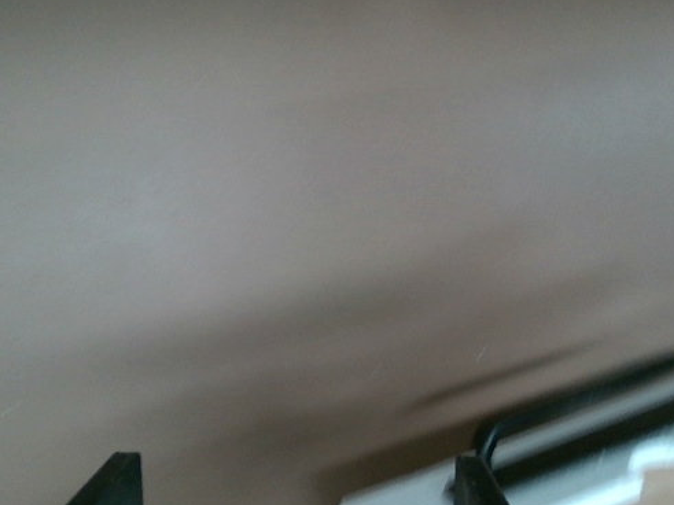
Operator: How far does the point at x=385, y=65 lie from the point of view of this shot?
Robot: 42.7cm
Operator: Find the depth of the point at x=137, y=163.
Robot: 37.8cm
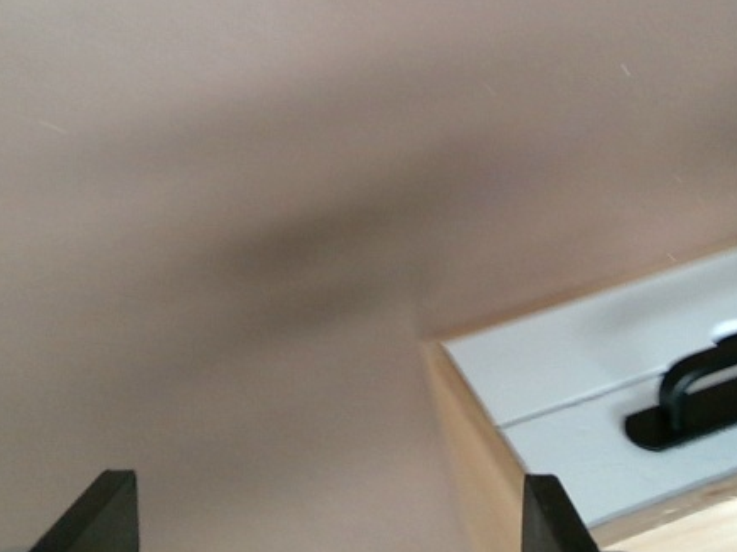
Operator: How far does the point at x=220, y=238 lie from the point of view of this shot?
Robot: 40.6cm
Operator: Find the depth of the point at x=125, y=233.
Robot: 39.2cm
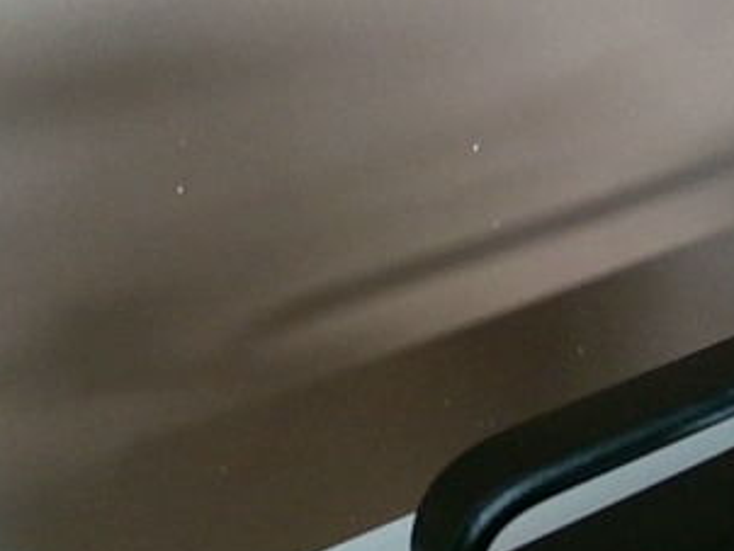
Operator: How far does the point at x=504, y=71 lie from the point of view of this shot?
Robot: 29.8cm
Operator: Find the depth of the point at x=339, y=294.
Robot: 30.1cm
